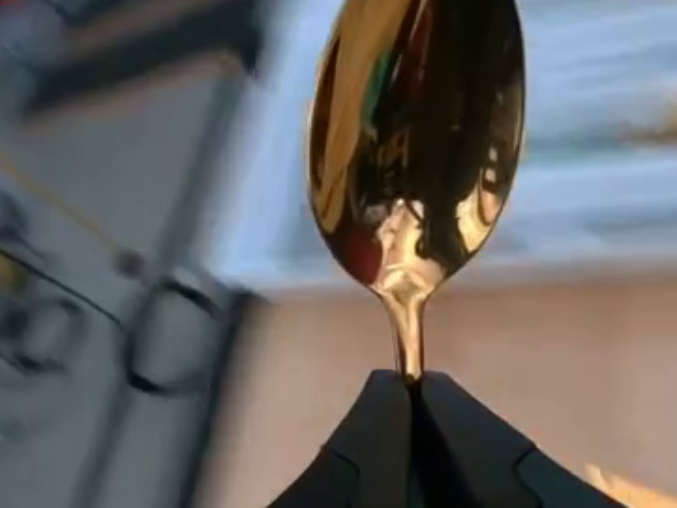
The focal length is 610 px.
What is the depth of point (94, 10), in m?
3.123
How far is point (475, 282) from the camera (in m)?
0.374
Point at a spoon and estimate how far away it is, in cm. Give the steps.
Location: (417, 115)
Opposite edges: (309, 161), (513, 173)
Size in pixels = sqrt((513 - 309)^2 + (173 - 161)^2) = 204 px
Real size ≈ 3.3 cm
Distance from the camera = focal length * real size / size in pixels = 610 * 3.3 / 204 = 9.9 cm
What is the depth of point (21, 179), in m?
2.686
